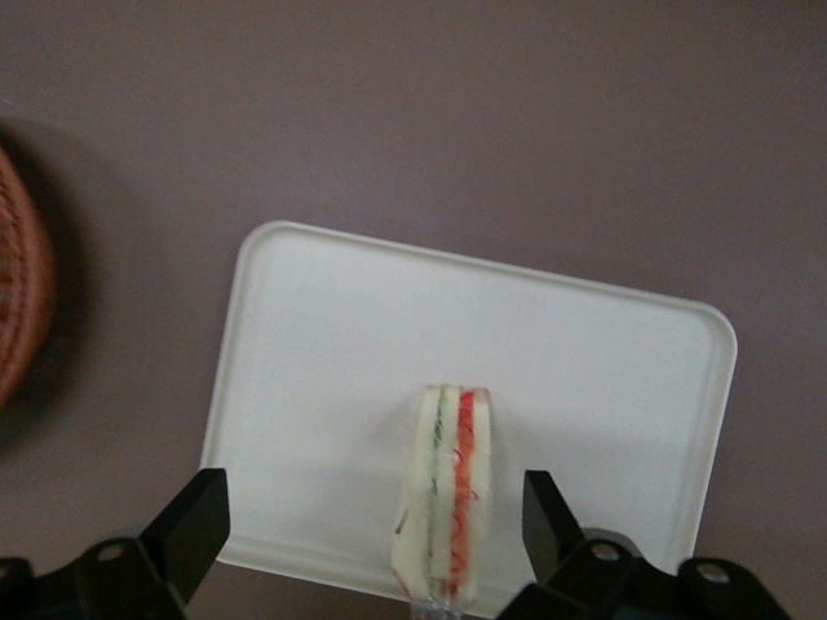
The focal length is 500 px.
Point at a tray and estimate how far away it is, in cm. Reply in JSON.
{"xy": [607, 377], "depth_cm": 38.2}
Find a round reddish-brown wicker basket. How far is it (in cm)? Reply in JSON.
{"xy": [27, 257], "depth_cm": 33.1}
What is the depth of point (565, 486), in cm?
38.4
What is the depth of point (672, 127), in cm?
37.9
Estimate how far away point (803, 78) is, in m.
0.376
